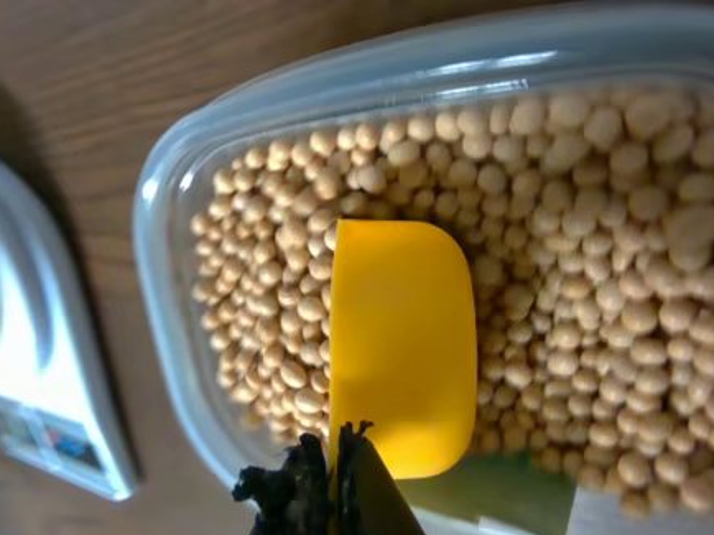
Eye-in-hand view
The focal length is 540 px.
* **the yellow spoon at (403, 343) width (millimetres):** 31
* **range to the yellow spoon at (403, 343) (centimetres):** 11.3
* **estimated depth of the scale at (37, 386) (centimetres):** 32.9
